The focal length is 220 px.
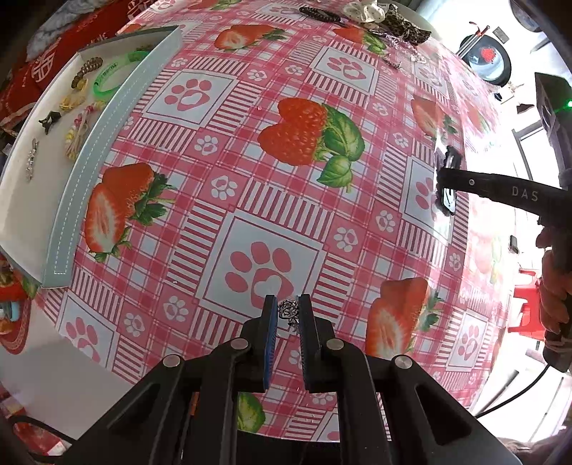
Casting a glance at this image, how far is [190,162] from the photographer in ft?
0.49

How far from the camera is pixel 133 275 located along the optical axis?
0.445ft

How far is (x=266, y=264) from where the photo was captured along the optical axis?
0.499 feet

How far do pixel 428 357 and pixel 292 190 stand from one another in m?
0.20

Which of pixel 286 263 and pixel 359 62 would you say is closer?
pixel 286 263

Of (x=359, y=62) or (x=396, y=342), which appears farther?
(x=359, y=62)

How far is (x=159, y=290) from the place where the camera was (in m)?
0.14

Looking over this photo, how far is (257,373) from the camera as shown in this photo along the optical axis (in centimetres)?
6.8

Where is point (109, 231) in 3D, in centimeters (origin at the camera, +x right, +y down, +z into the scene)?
(-14.4, -1.0, 13.4)

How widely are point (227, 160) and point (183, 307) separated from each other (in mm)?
113

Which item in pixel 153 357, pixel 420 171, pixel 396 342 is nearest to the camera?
pixel 153 357

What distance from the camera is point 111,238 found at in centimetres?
13.4

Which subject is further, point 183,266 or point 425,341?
point 425,341

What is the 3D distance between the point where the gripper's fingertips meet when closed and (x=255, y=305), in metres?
0.03

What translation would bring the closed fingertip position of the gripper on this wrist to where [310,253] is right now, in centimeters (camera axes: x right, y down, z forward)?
(1.6, -2.9, 2.7)

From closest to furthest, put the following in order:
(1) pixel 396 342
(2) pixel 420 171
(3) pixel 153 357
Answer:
(3) pixel 153 357 → (1) pixel 396 342 → (2) pixel 420 171

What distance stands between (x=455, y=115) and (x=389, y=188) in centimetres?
22.2

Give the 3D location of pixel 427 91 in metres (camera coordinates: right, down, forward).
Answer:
(0.199, -0.220, 0.211)

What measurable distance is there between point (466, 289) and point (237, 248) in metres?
0.24

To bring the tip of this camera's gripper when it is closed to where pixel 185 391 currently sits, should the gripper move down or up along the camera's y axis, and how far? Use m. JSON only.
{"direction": "down", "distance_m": 0.017}

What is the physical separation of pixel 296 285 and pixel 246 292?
0.04 m

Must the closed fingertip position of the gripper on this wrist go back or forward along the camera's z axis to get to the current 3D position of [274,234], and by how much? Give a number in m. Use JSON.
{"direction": "forward", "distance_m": 0.024}

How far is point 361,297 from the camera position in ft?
0.52

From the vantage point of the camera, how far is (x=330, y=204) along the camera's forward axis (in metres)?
0.16

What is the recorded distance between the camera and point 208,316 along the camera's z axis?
0.14 meters

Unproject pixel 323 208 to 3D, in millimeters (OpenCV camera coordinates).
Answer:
(26, -27, 162)

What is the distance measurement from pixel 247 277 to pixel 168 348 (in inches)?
3.29
